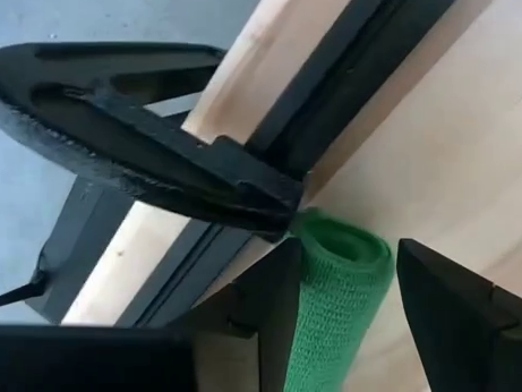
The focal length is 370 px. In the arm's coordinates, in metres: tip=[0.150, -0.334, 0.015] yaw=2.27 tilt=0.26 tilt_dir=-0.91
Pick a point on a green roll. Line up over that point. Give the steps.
Green roll: pixel (358, 290)
Going straight down, the gripper lands at: (350, 252)
Gap right in the picture ≈ 0.003 m
Gap up in the picture ≈ -0.009 m
Picture right, in the arm's axes = (cos(yaw), sin(yaw)) = (cos(2.27), sin(2.27)) = (-0.644, 0.765)
Picture up, in the arm's axes = (-sin(yaw), cos(yaw)) = (-0.765, -0.644)
Move = gap right × picture right + gap up × picture up = 0.003 × (-0.644, 0.765) + (-0.009) × (-0.765, -0.644) = (0.005, 0.008) m
New position = tip + move = (0.150, -0.334) + (0.005, 0.008) = (0.155, -0.326) m
Length of the move = √(0.005² + 0.008²) = 0.009 m
Already lined up (within 0.02 m)? 0.009 < 0.02, so yes
